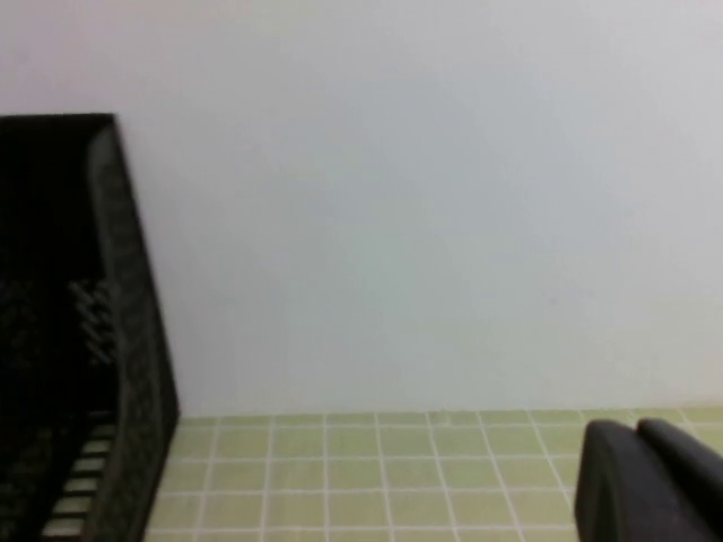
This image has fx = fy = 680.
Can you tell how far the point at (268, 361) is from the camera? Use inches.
About 23.8 in.
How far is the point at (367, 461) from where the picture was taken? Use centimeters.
Looks like 57.2 cm.
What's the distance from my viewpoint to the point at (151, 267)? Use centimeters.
Approximately 55.6 cm.
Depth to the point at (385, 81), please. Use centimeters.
It's about 49.6 cm away.
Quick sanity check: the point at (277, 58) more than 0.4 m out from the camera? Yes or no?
yes
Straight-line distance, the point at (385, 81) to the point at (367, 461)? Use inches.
Just about 12.1 in.
